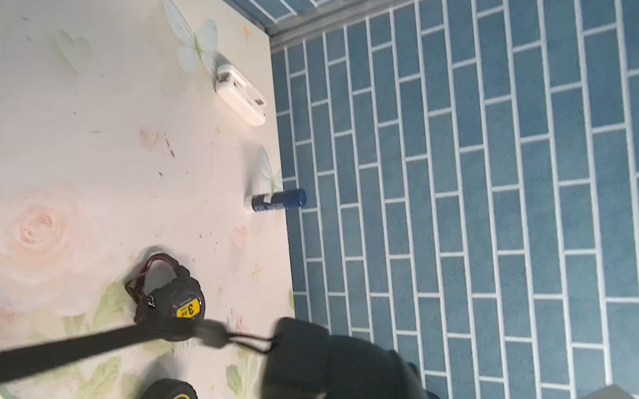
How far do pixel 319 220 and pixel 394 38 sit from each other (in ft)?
1.052

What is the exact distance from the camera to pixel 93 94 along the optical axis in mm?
325

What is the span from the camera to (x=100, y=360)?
12.04 inches

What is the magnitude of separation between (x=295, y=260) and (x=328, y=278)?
74 millimetres

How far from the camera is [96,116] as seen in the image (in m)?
0.326

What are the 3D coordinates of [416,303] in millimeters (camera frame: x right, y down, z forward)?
(159, 168, 630)

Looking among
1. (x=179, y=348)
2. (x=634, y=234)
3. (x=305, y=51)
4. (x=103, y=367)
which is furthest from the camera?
(x=305, y=51)

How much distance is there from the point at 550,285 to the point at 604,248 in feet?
0.266

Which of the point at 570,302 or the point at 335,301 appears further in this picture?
the point at 335,301

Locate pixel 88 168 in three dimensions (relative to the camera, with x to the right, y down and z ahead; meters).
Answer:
(-0.215, -0.026, 0.313)

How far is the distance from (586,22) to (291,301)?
1.973 feet

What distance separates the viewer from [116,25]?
1.172 ft

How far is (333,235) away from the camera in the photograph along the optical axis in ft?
2.236

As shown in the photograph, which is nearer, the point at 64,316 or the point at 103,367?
the point at 64,316

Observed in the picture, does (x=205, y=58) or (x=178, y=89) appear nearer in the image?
(x=178, y=89)

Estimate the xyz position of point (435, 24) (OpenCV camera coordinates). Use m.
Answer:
(0.177, -0.257, 0.604)

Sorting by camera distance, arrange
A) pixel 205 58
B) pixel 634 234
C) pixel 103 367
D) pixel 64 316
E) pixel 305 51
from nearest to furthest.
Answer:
pixel 64 316 < pixel 103 367 < pixel 205 58 < pixel 634 234 < pixel 305 51

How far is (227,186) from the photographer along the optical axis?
1.696 ft

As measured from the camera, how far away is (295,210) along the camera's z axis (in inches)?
27.94

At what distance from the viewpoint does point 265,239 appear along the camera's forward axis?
614mm

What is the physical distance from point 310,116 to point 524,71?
1.113 feet

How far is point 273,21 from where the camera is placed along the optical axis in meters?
0.687

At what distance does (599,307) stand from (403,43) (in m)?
0.465
